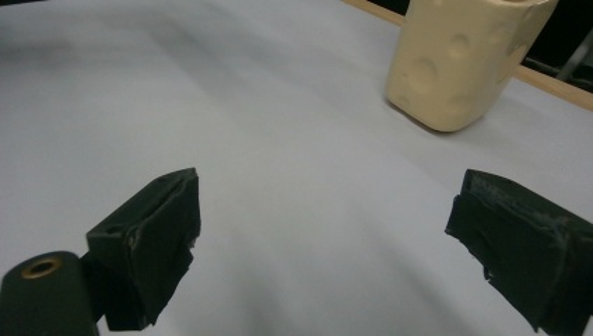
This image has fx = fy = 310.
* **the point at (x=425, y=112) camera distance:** 26.2 cm
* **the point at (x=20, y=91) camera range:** 27.6 cm
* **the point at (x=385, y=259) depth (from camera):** 18.3 cm
